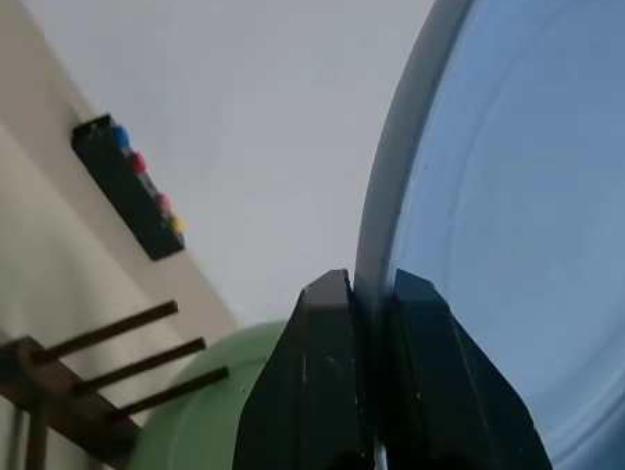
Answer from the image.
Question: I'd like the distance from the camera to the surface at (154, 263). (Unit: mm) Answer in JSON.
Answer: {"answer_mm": 556}

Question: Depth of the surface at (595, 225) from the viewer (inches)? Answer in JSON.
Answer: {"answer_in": 6.2}

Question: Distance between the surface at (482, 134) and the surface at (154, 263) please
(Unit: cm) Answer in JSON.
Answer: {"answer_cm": 48.3}

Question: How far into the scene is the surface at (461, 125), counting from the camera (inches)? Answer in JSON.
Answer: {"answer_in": 4.4}

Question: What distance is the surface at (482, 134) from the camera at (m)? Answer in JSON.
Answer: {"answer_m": 0.118}

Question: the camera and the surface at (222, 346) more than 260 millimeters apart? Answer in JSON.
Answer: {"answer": true}

